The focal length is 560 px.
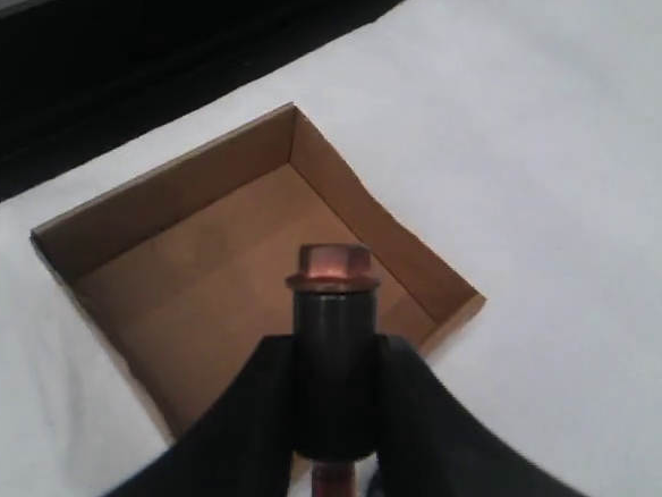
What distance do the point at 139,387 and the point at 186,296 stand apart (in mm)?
55

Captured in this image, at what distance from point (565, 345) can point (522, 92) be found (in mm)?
192

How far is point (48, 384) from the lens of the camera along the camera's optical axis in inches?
10.25

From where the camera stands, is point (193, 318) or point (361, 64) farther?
point (361, 64)

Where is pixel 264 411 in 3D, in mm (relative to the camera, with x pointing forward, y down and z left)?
(86, 24, 10)

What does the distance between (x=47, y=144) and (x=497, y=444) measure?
321 millimetres

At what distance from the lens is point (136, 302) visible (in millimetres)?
279

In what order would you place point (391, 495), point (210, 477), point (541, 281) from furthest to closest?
point (541, 281) > point (391, 495) > point (210, 477)

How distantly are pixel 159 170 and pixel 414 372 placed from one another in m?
0.201

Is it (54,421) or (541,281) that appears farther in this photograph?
(541,281)

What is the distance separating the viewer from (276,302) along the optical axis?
29.5 centimetres

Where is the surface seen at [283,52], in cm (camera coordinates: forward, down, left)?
(39.8, -14.1, 3.4)

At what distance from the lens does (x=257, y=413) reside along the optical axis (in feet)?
0.278

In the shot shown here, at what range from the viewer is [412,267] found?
0.967 feet

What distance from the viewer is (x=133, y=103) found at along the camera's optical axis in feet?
1.149

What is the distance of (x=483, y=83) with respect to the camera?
1.327 feet

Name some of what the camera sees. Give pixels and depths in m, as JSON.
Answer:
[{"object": "copper bolt", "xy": [328, 263], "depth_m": 0.108}, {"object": "open cardboard box", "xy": [181, 213], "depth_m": 0.300}, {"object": "black sleeve", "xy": [332, 333], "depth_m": 0.105}]

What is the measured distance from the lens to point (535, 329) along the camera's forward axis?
12.42 inches
